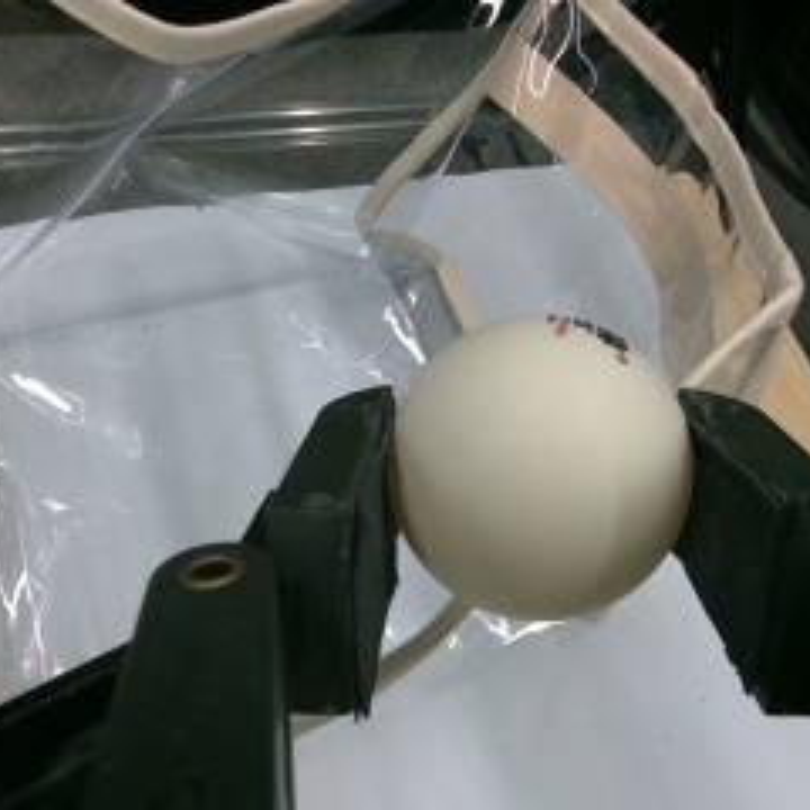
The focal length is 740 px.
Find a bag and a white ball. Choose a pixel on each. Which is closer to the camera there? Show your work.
Bag: pixel (190, 254), depth ≈ 37.4 cm
White ball: pixel (541, 460), depth ≈ 8.2 cm
Comparison: 8.2 < 37.4
Closer: white ball
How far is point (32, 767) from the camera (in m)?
0.063
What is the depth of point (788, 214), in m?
1.481
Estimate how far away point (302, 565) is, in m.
0.072
